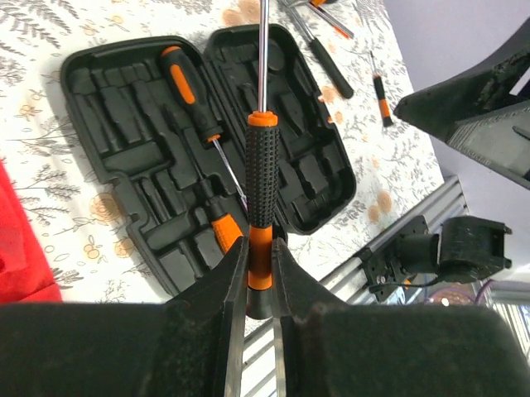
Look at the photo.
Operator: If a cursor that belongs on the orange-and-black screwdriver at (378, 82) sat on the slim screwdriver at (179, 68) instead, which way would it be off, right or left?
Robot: Left.
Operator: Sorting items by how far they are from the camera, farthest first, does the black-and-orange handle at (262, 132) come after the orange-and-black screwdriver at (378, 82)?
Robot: Yes.
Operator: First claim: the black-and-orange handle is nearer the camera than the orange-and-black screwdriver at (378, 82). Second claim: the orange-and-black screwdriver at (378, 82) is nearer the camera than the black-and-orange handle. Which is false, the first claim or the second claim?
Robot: The second claim.
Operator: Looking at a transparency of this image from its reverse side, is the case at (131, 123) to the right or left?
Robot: Right.
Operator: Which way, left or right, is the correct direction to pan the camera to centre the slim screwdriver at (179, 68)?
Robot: Left.
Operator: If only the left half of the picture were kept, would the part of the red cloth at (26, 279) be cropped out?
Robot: No.
